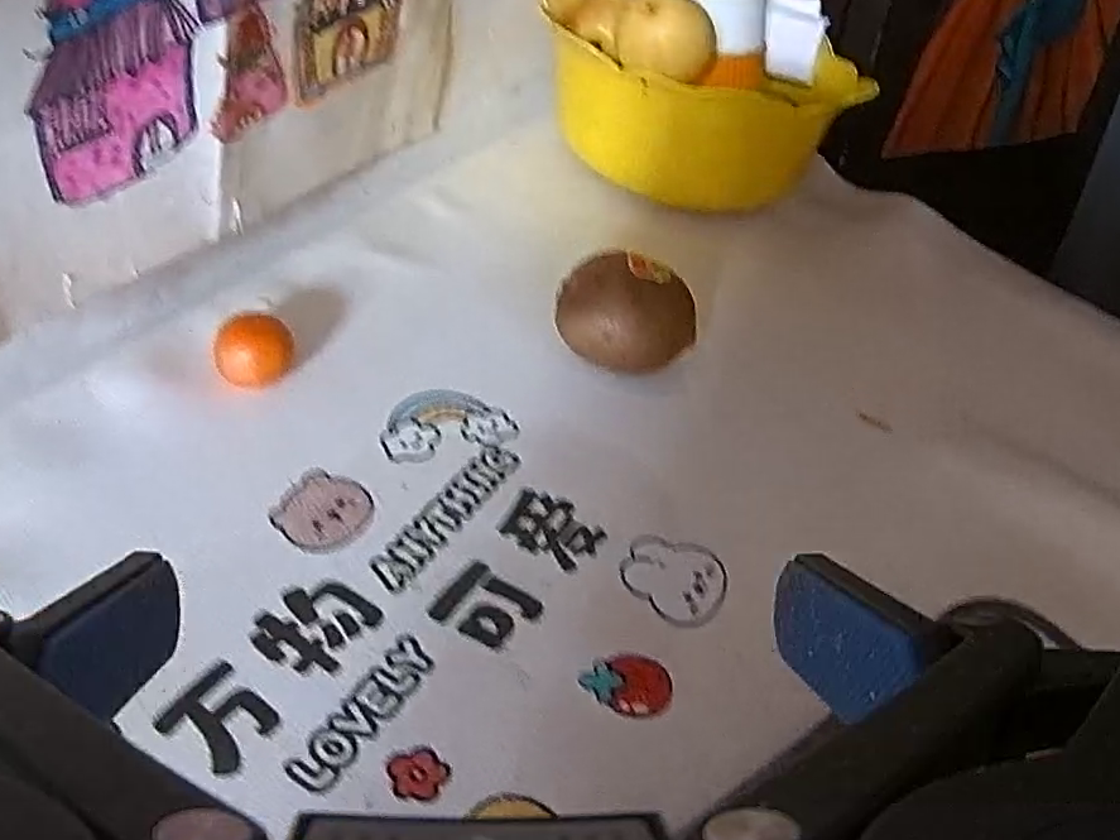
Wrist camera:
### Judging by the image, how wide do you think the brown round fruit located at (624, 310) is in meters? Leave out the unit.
0.066

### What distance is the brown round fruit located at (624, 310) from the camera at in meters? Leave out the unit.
0.409

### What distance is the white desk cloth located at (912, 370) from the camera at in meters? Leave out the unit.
0.469

